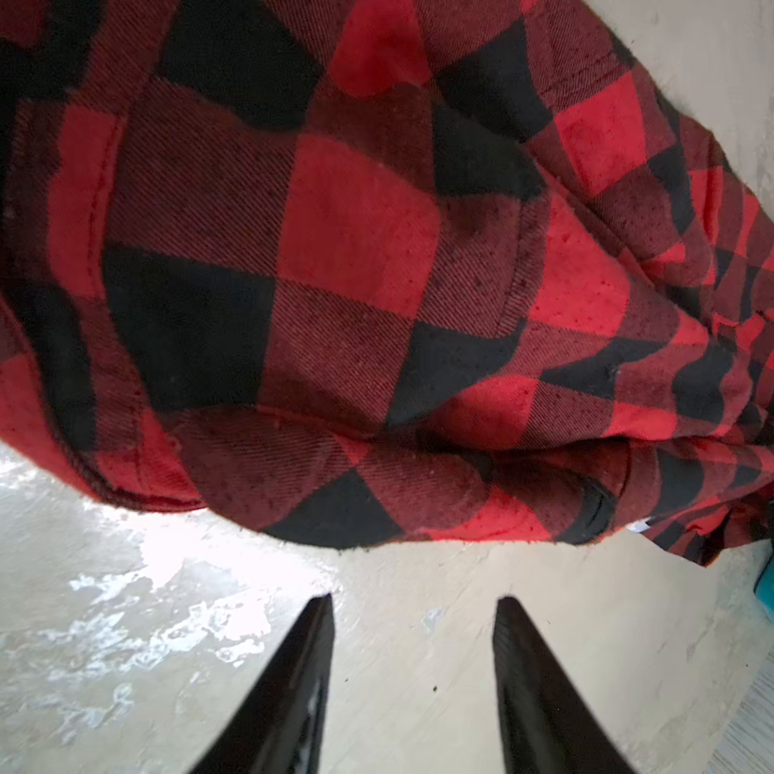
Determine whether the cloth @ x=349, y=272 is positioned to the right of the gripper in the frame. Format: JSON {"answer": false}
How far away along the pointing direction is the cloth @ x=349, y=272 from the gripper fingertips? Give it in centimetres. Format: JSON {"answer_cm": 5}
